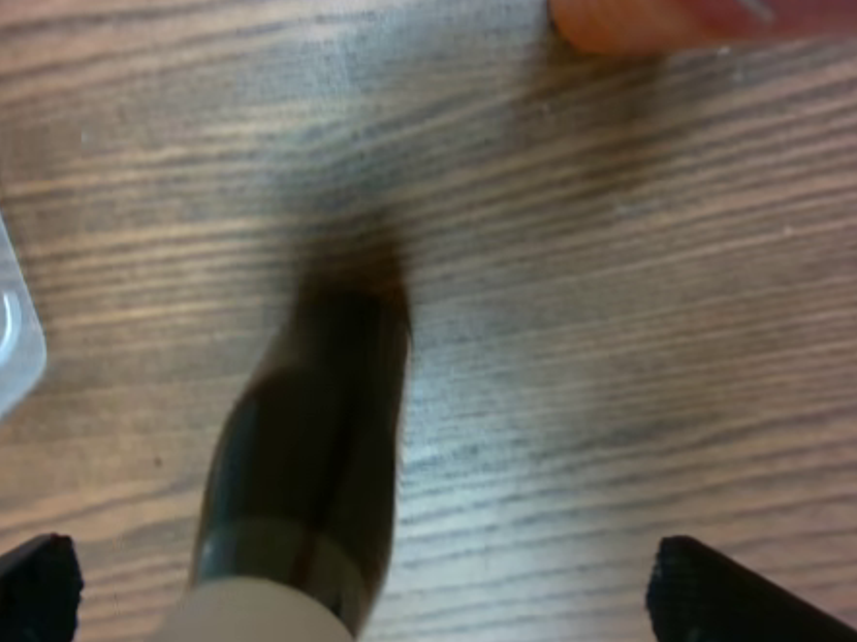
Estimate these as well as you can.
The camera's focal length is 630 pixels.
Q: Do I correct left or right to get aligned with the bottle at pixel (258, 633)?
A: left
